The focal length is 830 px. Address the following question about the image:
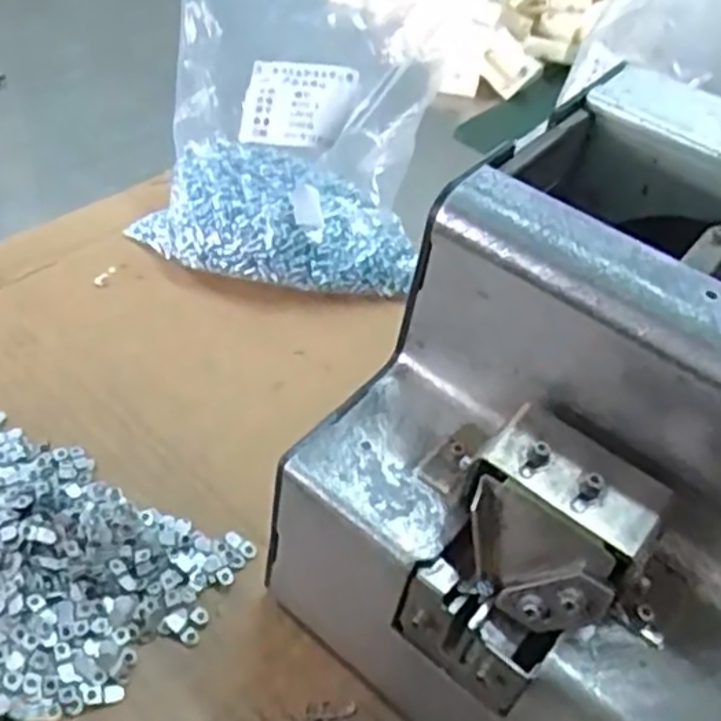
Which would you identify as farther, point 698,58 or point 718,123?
point 698,58

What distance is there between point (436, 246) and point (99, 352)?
0.599ft

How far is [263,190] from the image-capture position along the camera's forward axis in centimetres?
39.6

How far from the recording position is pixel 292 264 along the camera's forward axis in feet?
1.245

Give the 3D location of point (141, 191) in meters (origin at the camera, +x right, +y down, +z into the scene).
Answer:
(-0.117, -0.090, 0.433)

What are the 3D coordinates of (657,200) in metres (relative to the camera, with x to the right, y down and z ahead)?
(0.096, -0.052, 0.276)

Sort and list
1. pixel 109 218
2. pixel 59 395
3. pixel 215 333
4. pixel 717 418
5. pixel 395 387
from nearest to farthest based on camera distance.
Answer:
pixel 717 418 < pixel 395 387 < pixel 59 395 < pixel 215 333 < pixel 109 218

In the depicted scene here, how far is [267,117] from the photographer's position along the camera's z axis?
37.0 cm

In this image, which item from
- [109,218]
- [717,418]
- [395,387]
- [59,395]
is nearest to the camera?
[717,418]

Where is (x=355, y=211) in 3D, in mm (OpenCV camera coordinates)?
(-2, -75, 415)

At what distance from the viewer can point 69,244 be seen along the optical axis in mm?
394

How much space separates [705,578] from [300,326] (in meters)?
0.203

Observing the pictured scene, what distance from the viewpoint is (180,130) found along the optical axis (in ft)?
1.271

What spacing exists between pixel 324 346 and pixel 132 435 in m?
0.094

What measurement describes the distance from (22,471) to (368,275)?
0.175 m

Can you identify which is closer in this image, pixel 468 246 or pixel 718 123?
pixel 468 246

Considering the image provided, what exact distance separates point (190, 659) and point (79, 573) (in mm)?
47

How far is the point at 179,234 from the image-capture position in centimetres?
38.3

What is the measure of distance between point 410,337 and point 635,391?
0.069 meters

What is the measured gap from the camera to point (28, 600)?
26.8 centimetres

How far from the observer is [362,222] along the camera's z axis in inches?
16.18

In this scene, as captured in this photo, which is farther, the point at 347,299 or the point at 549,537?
the point at 347,299

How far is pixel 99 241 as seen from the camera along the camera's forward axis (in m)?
0.400
